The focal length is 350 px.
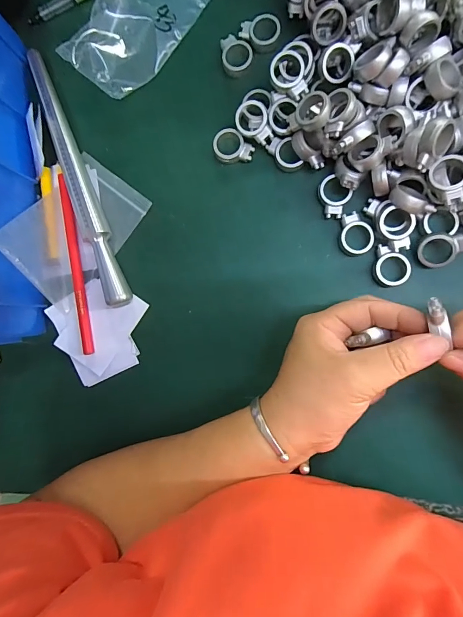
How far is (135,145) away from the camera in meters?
0.31

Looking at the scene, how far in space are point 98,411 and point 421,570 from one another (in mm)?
251

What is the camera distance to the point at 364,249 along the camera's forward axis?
27.3cm

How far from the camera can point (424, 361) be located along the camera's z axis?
0.636 ft

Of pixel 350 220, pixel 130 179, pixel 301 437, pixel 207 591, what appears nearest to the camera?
pixel 207 591

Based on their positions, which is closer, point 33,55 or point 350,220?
point 350,220

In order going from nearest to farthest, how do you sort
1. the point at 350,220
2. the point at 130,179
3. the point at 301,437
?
1. the point at 301,437
2. the point at 350,220
3. the point at 130,179

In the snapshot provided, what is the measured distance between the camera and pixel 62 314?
29.8 cm

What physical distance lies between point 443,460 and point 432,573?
116mm

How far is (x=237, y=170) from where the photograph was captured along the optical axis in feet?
0.96

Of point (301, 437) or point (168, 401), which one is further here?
point (168, 401)

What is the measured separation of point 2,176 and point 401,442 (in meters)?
0.38

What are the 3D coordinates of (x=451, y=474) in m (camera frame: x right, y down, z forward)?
(0.172, 0.131, 0.273)

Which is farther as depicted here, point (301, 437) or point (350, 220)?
point (350, 220)

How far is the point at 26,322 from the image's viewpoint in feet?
1.01

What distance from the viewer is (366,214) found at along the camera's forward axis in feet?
0.91

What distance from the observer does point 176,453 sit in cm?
23.4

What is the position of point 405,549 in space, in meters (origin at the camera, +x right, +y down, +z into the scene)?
(0.094, 0.130, 0.188)

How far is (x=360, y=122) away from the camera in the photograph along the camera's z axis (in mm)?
254

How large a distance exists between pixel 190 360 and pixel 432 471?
0.21 m

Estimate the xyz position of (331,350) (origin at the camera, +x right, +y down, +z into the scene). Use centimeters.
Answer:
(5.9, 2.5, 20.7)

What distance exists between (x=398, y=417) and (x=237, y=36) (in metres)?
0.34

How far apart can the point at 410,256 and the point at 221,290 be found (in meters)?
0.15
